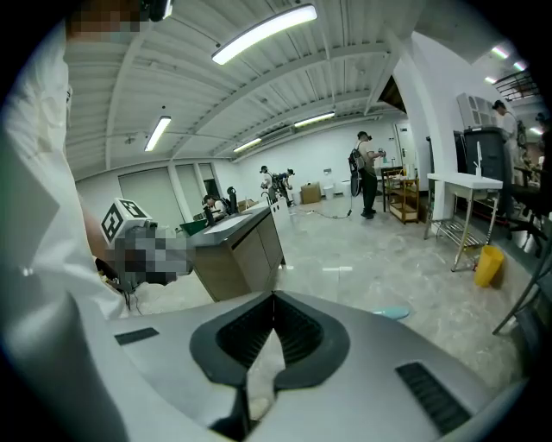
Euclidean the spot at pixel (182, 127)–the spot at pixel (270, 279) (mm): 3538
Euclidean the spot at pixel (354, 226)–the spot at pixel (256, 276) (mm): 1810
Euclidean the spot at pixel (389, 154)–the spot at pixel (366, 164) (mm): 2984
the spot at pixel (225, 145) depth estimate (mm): 3913
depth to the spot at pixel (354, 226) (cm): 194.9
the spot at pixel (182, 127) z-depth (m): 2.141
